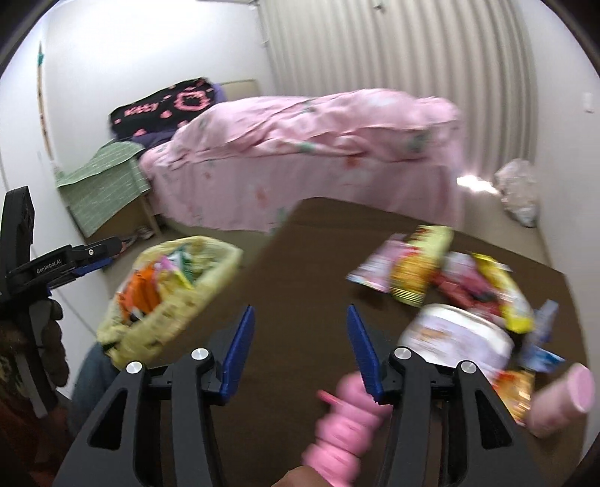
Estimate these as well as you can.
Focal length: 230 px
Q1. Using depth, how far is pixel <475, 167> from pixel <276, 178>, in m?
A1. 1.944

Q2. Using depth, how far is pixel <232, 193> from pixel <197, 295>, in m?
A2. 0.592

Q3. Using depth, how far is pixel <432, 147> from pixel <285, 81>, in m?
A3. 2.637

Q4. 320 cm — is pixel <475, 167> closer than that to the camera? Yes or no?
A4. yes

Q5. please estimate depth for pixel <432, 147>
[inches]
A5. 13.2

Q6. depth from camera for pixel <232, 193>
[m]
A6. 0.764

